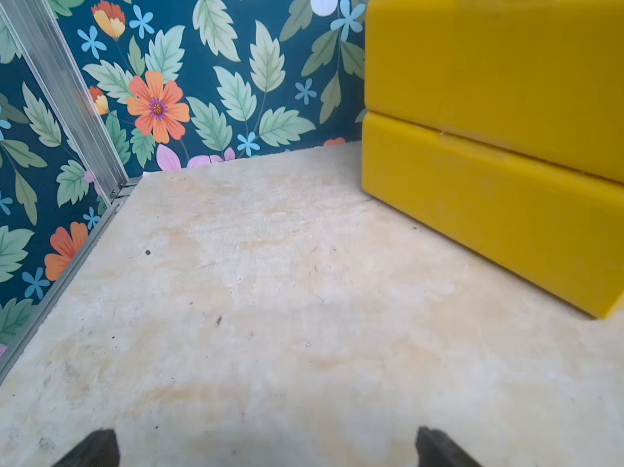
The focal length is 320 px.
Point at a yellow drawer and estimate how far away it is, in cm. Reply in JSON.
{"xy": [582, 233], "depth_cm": 17.8}
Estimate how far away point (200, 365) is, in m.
0.222
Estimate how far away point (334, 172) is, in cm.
38.2
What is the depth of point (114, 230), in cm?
39.1
